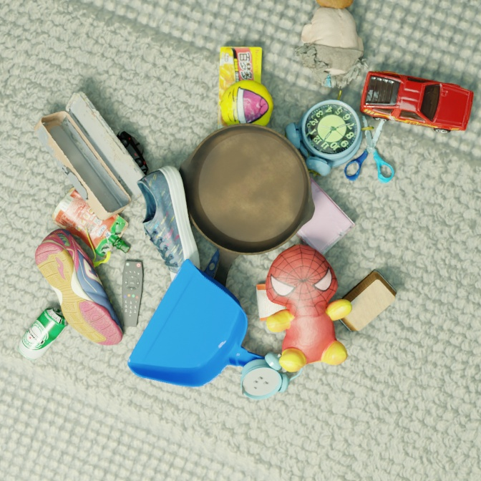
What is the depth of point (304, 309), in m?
1.092
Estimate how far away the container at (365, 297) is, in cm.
117.9
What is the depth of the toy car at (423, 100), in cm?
114.6
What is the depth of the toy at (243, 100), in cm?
115.4
